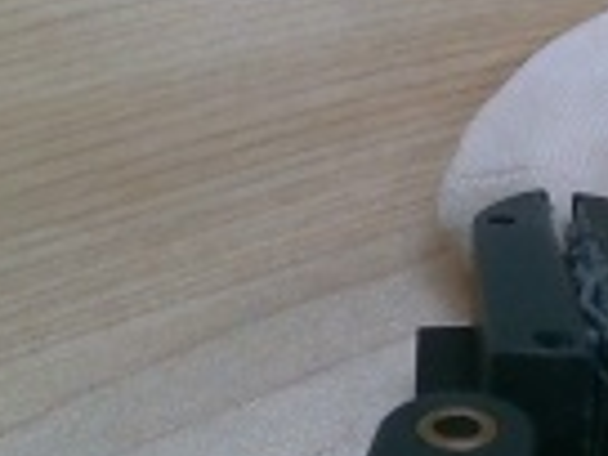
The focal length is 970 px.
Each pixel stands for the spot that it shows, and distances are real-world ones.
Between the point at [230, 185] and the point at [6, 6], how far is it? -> 42 millimeters
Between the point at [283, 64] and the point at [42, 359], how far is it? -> 50 millimeters
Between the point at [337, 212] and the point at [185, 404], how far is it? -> 30 millimeters
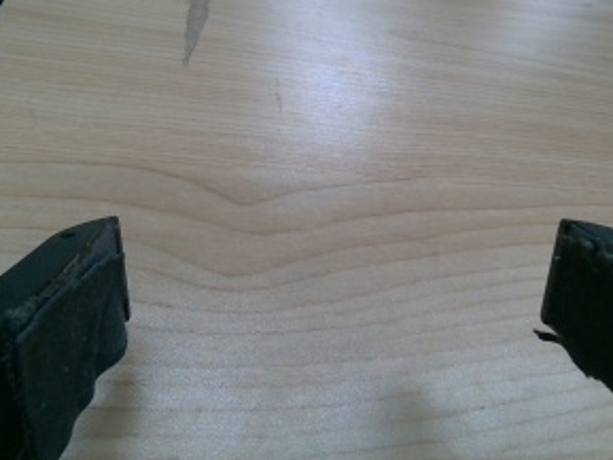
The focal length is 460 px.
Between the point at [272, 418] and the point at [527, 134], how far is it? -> 151 millimeters
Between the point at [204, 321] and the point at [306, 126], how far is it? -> 82 millimeters
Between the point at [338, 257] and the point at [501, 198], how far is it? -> 68 millimeters
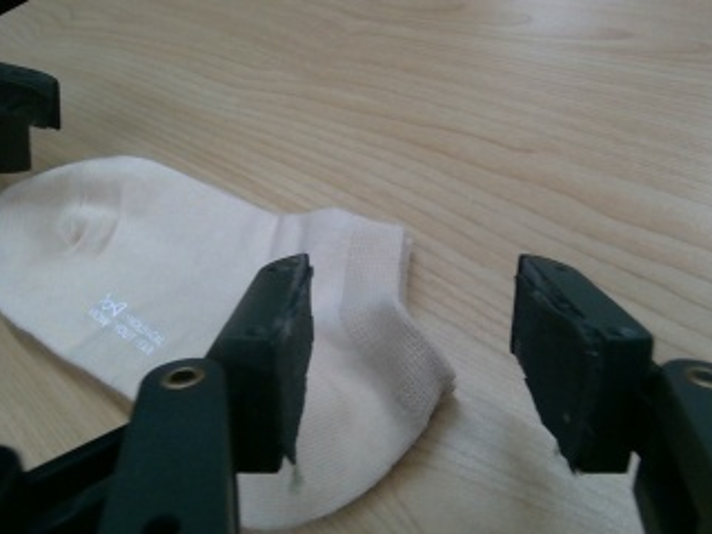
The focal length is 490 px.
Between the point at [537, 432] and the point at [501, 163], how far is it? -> 106 millimeters
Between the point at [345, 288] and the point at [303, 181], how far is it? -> 71 millimeters
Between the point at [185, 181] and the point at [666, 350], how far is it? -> 187 millimeters
